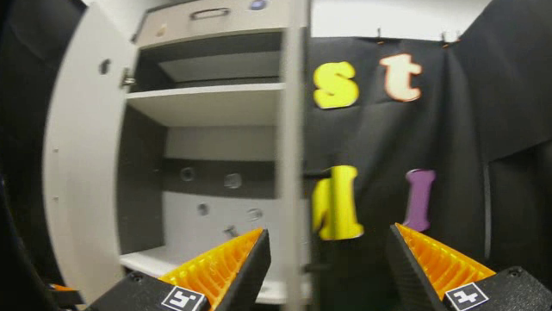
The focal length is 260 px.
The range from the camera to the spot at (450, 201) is 31.8 in.
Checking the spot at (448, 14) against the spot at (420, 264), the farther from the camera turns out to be the spot at (448, 14).
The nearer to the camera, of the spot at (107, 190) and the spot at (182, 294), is the spot at (182, 294).
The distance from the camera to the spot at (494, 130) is 27.1 in.
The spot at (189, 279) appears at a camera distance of 3.8 in.
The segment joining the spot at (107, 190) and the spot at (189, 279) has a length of 25.5 in.
